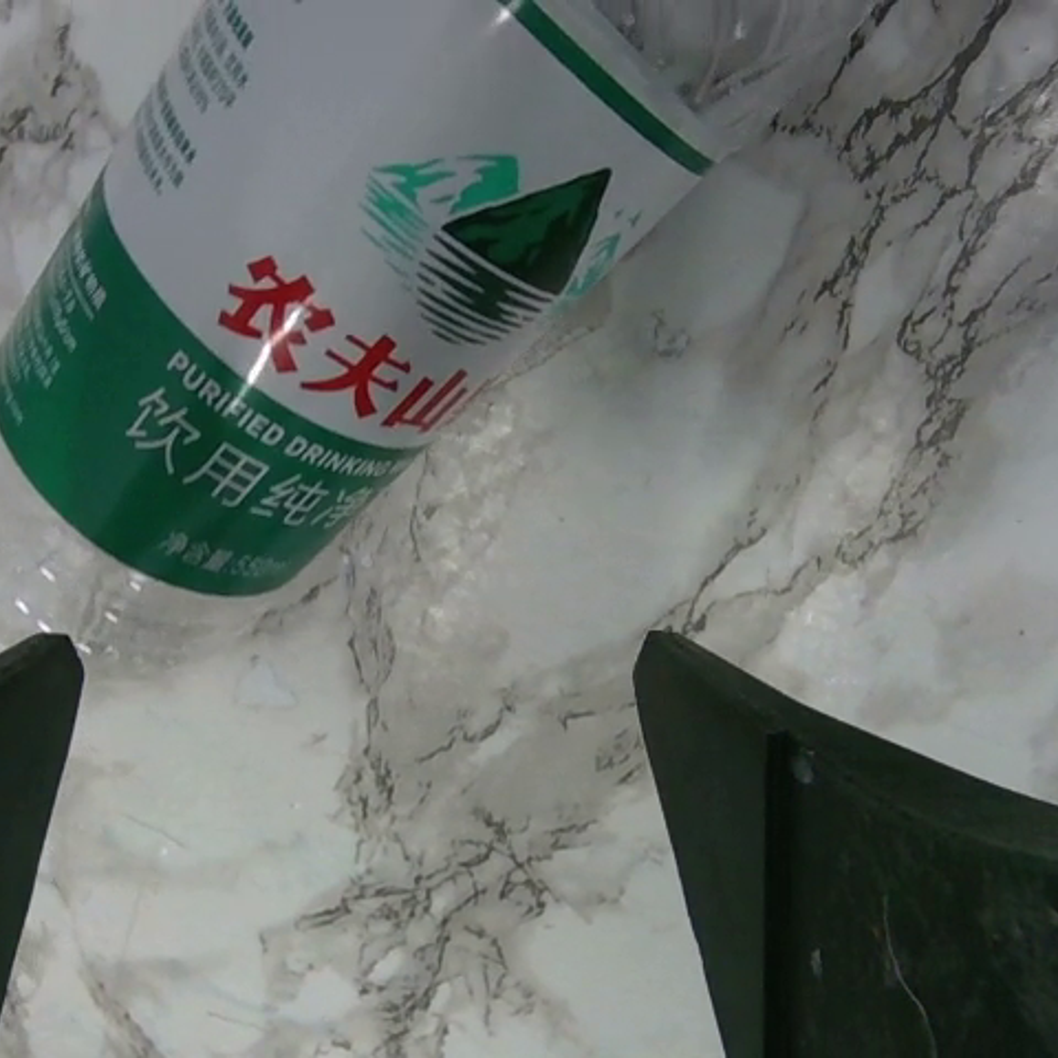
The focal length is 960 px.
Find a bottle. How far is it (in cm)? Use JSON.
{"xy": [397, 166], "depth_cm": 10.2}
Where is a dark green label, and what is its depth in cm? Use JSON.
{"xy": [203, 483], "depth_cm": 12.9}
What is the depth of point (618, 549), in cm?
18.9
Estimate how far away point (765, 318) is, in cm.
16.1
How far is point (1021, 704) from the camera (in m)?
0.183
